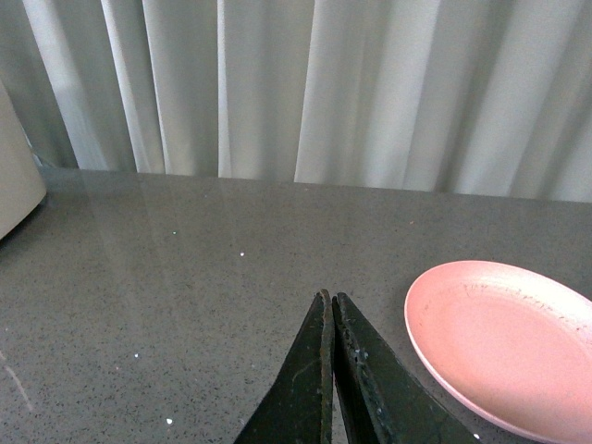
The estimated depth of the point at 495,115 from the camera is 61 centimetres.
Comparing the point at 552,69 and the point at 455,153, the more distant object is the point at 455,153.
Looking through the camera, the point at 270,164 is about 73 centimetres away.
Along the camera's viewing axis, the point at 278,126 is 69 centimetres out.
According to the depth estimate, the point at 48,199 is 68 centimetres from the camera.
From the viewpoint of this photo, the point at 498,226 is 60 centimetres away.
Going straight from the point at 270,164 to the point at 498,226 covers 42 centimetres.
